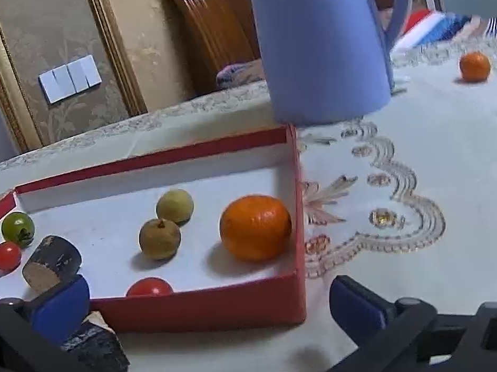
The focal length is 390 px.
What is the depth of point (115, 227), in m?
0.335
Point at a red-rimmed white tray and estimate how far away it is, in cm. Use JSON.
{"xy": [98, 207], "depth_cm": 38.2}
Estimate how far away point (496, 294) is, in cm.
14.7
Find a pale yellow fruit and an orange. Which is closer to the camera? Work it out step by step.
Pale yellow fruit: pixel (174, 204), depth: about 29.5 cm
Orange: pixel (256, 221), depth: about 22.6 cm
Depths: 22.6 < 29.5
Closer to the camera: orange
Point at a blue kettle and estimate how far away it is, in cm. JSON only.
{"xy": [324, 43], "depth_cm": 38.7}
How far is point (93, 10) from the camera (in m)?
1.070
